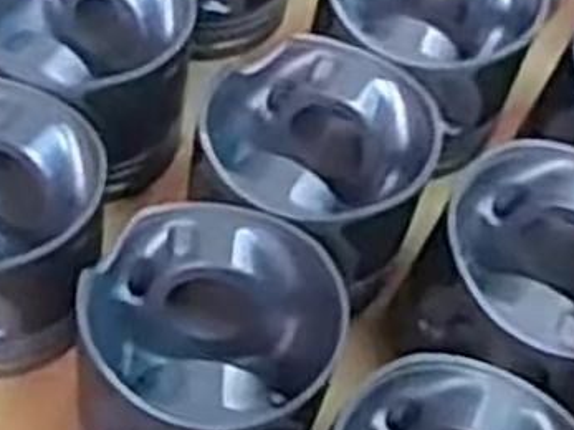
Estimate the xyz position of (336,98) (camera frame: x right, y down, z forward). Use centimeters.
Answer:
(1.8, -4.4, 47.6)

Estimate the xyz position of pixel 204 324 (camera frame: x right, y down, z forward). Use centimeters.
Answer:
(-2.9, 3.9, 43.6)

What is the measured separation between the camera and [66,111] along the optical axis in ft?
1.47

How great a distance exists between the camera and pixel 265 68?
48.7 cm

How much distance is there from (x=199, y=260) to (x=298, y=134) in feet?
0.31

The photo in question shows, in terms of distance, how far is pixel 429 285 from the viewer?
0.46 metres

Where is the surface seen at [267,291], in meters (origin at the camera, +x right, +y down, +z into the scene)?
(-0.007, 0.027, 0.436)

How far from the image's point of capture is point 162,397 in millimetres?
399

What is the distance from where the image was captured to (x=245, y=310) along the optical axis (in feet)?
1.43

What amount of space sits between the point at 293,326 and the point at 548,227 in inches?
4.61

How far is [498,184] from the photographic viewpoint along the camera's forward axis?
1.562ft

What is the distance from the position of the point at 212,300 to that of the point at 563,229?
145 millimetres

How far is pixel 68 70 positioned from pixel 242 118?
0.07 meters

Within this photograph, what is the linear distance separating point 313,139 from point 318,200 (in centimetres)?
5.9

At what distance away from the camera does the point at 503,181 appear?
47.6 cm

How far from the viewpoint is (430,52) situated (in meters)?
0.50

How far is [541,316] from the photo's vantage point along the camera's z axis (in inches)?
17.06
